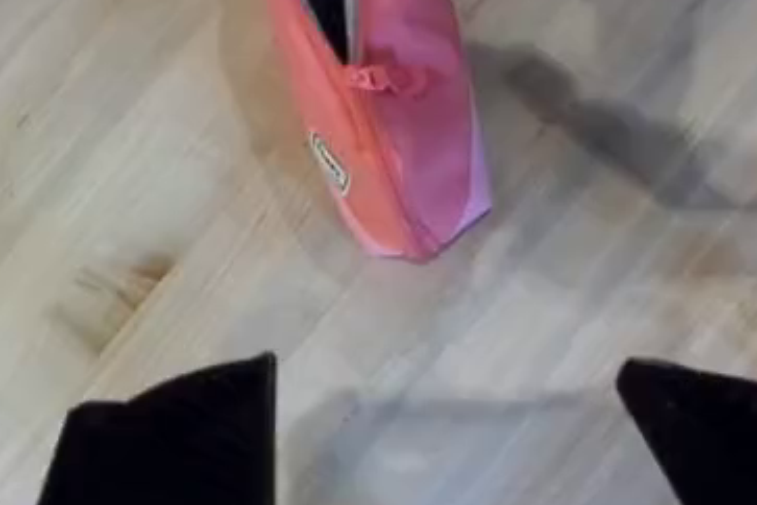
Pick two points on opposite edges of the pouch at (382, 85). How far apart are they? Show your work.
True size ≈ 9.1 cm
Edges: (299, 106), (465, 65)
Apparent size = √((465 - 299)² + (106 - 65)²) = 171 px
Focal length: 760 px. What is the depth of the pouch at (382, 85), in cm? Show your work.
Depth = focal length × true size / apparent size = 760 × 9.1 / 171 = 40.4 cm
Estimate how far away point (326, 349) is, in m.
0.43
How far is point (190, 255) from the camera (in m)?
0.46
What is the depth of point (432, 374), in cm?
42.2
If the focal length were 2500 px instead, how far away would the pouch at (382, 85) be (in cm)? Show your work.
Depth = focal length × true size / apparent size = 2500 × 9.1 / 171 = 133.0 cm
